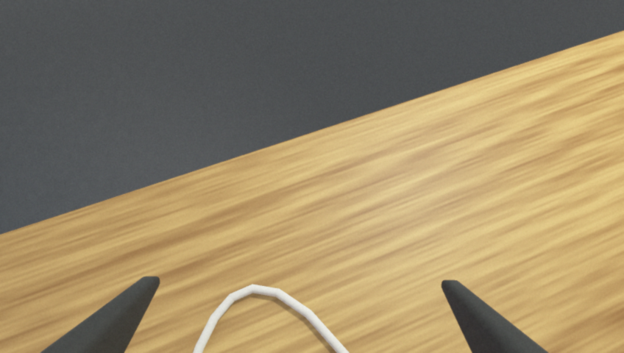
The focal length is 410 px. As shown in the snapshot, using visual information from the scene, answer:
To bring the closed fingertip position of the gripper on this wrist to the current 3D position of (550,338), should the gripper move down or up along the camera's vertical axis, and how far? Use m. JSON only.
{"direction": "down", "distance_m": 0.062}

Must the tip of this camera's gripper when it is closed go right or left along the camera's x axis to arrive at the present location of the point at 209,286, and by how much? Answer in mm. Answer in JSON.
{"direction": "left", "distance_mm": 59}

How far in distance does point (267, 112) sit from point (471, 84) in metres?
0.94

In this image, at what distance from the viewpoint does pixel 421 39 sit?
1.38 m

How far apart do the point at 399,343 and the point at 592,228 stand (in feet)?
0.50

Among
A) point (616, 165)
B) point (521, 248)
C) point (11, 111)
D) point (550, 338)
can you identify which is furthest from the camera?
point (11, 111)

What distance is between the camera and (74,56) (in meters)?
1.31

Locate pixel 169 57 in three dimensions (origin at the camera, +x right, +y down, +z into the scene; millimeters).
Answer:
(-460, -384, 1313)

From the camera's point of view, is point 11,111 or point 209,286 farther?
point 11,111

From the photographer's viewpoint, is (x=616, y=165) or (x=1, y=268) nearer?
(x=1, y=268)

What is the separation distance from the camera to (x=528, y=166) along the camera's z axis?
11.42 inches

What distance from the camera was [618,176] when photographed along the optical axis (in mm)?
288

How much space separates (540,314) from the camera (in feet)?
0.79

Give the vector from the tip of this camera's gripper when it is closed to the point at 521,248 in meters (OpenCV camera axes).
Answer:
(0.137, 0.014, 0.137)

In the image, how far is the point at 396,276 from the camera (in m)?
0.25

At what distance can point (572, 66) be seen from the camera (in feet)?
1.11

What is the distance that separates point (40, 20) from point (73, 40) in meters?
0.17

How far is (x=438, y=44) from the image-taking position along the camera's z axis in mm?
1374

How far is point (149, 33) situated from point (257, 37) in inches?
14.37

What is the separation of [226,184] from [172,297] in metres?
0.08

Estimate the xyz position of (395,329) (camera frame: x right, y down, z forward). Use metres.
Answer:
(0.048, 0.088, 0.235)

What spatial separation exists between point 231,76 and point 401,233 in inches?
44.17

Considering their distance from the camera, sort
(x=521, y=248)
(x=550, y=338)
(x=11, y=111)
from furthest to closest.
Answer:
(x=11, y=111), (x=521, y=248), (x=550, y=338)

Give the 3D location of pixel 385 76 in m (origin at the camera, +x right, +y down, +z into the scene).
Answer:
(0.236, -0.319, 1.299)

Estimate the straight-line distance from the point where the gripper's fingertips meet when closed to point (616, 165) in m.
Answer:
0.28

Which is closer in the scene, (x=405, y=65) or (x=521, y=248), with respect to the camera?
(x=521, y=248)

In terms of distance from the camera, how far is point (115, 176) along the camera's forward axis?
110.4 centimetres
